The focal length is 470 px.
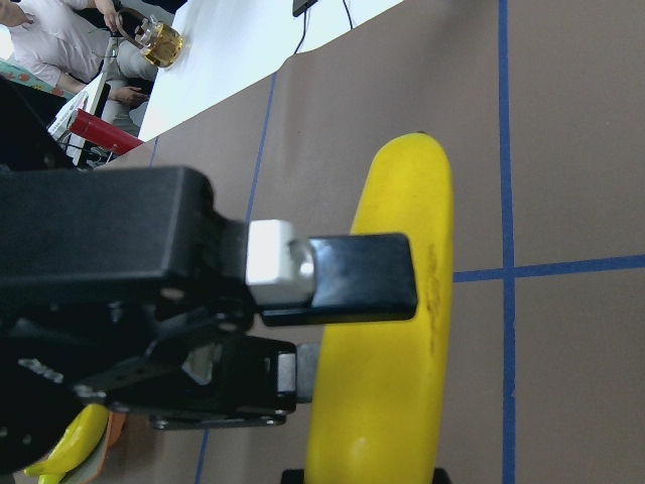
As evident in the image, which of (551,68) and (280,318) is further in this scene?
(551,68)

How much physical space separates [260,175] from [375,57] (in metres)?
0.24

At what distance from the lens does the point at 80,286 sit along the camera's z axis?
8.0 centimetres

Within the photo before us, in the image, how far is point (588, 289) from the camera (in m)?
0.37

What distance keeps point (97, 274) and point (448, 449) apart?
393mm

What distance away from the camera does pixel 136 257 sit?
0.08 meters

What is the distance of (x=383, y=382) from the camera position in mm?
108

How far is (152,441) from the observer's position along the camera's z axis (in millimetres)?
692

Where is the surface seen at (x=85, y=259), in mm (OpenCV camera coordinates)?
(-41, 3, 80)

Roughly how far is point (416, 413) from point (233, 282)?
5.2 centimetres

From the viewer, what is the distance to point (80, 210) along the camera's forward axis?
0.08 m

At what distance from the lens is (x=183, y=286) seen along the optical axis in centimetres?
8.0

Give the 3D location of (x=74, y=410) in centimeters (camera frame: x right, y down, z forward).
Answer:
(-8.0, 5.5, 14.9)

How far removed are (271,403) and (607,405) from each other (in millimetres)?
284

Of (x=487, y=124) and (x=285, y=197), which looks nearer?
(x=487, y=124)

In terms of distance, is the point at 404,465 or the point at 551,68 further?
the point at 551,68

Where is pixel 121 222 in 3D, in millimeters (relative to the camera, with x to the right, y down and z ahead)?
(-35, -3, 82)

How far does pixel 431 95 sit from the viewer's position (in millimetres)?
545

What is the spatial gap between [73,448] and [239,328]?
74.7 cm

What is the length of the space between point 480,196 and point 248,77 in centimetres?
79.1

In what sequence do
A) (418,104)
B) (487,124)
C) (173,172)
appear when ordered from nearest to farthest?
(173,172) → (487,124) → (418,104)

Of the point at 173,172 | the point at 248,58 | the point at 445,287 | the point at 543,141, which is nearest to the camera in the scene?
the point at 173,172

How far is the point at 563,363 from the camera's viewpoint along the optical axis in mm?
362
